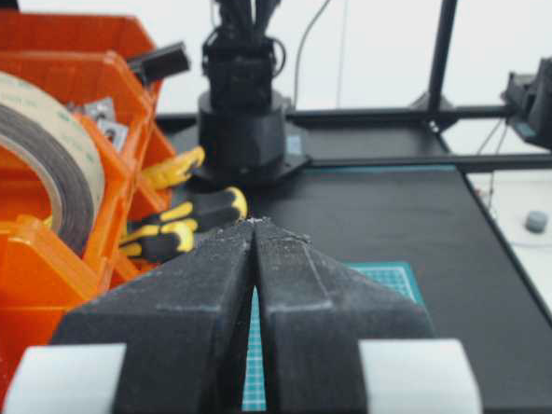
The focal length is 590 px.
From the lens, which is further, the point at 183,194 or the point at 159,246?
the point at 183,194

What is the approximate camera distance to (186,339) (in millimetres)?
59

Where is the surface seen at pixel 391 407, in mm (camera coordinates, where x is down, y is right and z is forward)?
(17, 10, 51)

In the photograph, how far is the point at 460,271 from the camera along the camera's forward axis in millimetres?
636

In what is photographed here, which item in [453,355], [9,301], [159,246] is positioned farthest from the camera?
[159,246]

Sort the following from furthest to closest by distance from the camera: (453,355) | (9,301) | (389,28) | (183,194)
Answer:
(389,28), (183,194), (9,301), (453,355)

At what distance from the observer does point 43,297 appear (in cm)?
34.8

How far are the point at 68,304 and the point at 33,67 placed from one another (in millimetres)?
290

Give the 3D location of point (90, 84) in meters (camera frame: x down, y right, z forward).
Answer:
(-0.112, -0.170, 0.540)

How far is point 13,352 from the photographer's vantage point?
0.386 m

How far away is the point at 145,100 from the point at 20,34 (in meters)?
0.208

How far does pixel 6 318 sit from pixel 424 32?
1.685m

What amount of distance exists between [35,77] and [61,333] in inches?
21.65

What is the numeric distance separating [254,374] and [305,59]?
1477mm

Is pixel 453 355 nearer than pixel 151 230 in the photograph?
Yes

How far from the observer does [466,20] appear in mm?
1797

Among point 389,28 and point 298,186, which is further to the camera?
point 389,28

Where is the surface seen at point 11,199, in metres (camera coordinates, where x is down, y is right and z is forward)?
(-0.008, -0.264, 0.586)

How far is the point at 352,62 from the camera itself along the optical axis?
185.5cm

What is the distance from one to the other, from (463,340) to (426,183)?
0.286 meters

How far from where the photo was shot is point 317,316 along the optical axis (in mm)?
61

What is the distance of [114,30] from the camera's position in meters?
0.685

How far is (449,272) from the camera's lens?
63.4 cm
